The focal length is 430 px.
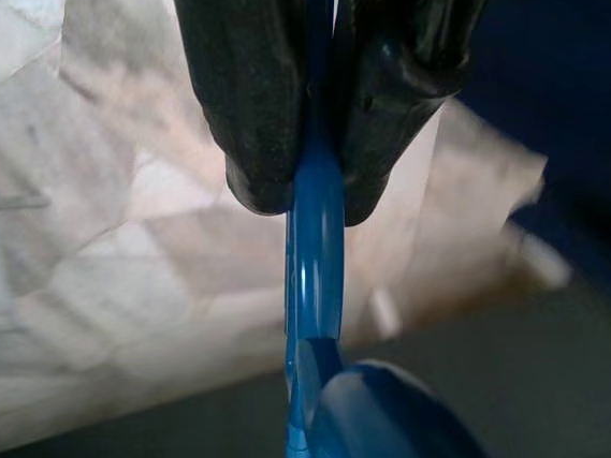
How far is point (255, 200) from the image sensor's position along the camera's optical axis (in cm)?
8.3

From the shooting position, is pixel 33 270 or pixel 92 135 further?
pixel 33 270

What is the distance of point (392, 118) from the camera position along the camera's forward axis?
6.3 centimetres

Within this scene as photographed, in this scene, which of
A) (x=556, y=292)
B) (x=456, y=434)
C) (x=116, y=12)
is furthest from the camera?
(x=556, y=292)

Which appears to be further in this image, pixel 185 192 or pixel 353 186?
pixel 185 192

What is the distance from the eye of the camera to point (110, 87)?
0.73 meters

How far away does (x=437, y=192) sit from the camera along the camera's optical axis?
97.7cm

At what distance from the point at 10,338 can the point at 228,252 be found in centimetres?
60.8

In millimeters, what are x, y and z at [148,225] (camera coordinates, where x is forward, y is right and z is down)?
(907, -334, -7)

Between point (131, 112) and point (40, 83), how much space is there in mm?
146

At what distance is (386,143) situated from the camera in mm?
67

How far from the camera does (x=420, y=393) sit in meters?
0.06

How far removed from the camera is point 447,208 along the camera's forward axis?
100.9cm

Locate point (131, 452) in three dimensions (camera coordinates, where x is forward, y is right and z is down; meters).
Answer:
(0.843, -0.352, 0.452)

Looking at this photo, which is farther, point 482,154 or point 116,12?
point 482,154

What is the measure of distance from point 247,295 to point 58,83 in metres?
0.61

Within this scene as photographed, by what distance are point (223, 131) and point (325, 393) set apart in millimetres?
44

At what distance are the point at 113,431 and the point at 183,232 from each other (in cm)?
45.1

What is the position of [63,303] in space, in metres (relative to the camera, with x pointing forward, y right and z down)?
(1.004, -0.576, 0.177)

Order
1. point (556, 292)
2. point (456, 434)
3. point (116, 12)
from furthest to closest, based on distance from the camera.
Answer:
point (556, 292)
point (116, 12)
point (456, 434)

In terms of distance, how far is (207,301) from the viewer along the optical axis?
1067 mm

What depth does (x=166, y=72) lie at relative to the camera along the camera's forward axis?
2.381 ft

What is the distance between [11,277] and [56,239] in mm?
159
